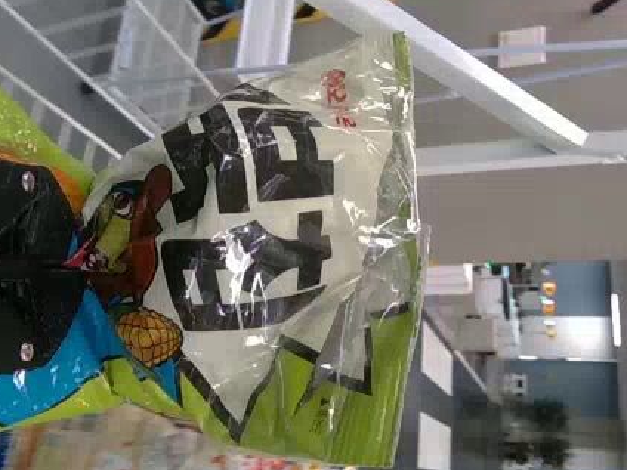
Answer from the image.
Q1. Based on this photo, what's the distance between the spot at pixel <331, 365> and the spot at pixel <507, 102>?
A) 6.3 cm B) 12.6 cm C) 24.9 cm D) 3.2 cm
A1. C

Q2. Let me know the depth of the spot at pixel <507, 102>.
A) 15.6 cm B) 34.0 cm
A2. B

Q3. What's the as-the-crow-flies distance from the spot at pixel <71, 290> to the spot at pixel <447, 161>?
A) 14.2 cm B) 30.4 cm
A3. B

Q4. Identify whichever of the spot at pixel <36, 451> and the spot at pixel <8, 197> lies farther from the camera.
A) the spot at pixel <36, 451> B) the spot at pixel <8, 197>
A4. A

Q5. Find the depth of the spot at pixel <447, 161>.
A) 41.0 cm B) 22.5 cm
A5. A

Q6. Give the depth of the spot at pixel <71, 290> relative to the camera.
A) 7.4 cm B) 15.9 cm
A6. B

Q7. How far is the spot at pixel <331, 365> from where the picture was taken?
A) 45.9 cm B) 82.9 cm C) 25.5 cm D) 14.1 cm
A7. D

